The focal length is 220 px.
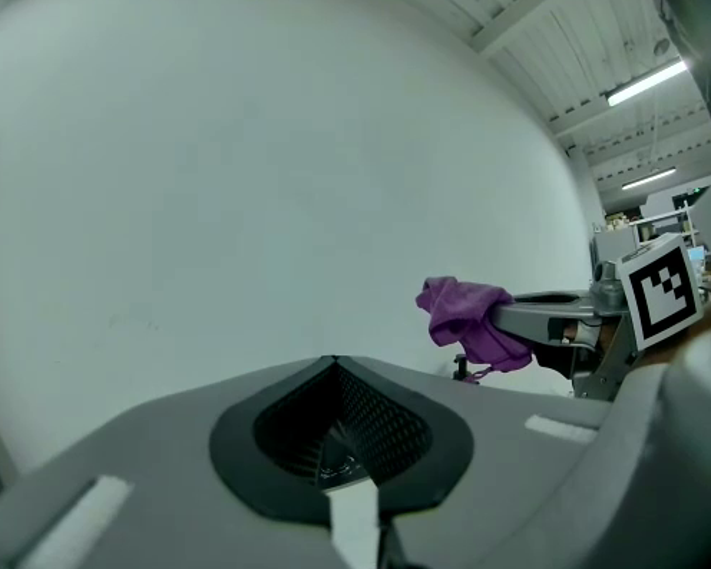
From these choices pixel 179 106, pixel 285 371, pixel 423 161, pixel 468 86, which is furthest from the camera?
pixel 468 86

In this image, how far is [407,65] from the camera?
540mm

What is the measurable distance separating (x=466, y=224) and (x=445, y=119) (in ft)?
1.24

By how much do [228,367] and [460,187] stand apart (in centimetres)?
75.4

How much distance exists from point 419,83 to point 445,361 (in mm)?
891

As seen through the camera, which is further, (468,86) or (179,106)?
(468,86)

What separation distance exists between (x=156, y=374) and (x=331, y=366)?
35.4cm

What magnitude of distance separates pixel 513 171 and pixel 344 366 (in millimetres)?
1101

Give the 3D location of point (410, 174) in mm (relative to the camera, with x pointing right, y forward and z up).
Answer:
(148, 510, 283)

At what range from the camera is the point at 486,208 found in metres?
0.67

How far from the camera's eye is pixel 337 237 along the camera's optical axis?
412mm

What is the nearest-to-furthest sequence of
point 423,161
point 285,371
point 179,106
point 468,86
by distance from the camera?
point 285,371 < point 179,106 < point 423,161 < point 468,86

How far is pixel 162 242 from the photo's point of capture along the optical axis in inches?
10.40

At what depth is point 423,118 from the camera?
545mm

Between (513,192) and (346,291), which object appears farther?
(513,192)

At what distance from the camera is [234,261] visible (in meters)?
0.32

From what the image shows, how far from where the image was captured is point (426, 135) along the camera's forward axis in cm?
54.5

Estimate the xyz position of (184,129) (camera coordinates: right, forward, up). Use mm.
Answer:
(-317, 266, 280)

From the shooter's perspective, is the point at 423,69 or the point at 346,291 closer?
the point at 346,291

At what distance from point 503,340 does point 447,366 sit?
41.3cm

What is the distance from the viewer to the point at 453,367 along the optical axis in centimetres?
56.3

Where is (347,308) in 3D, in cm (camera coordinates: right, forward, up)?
(-1.5, 41.9, -4.7)

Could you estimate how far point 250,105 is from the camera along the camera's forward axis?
12.72 inches
